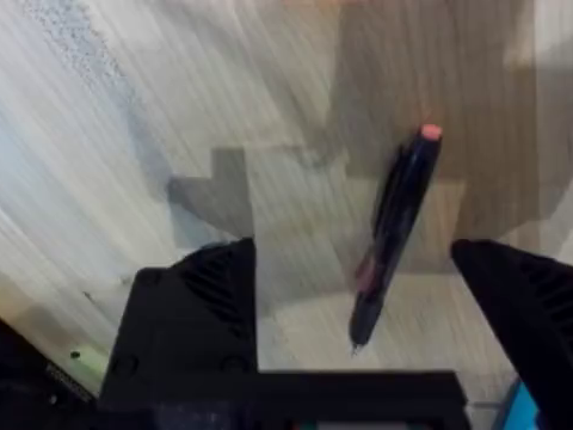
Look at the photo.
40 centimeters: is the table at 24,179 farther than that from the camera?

no

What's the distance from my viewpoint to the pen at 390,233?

about 19.7 centimeters

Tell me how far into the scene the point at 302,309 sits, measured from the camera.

about 24.0 centimeters

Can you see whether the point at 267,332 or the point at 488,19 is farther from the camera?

the point at 267,332

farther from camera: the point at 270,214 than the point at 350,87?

yes

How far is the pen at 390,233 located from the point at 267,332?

about 10.0 centimeters

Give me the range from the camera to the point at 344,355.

about 26.5 centimeters

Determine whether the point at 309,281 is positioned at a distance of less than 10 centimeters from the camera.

no

